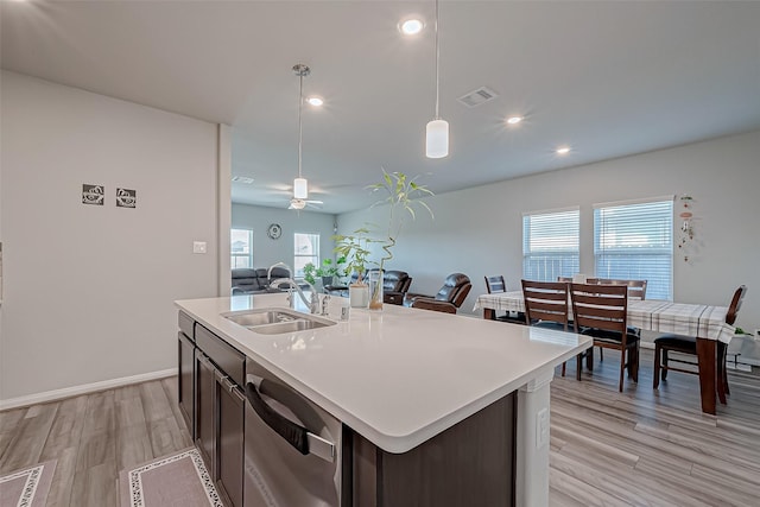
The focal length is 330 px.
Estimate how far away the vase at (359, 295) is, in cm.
206.2
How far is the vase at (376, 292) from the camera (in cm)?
196.1
